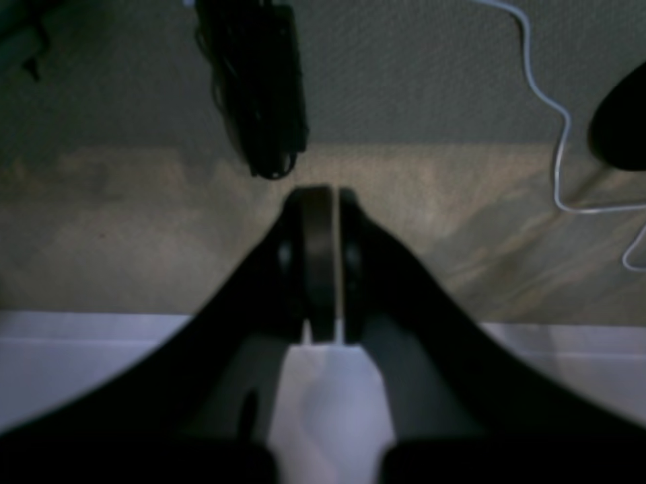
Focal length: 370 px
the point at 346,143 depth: 0.66 m
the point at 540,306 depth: 1.02 m
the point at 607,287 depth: 0.96 m
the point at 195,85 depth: 0.59 m
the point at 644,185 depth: 0.71 m
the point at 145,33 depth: 0.53 m
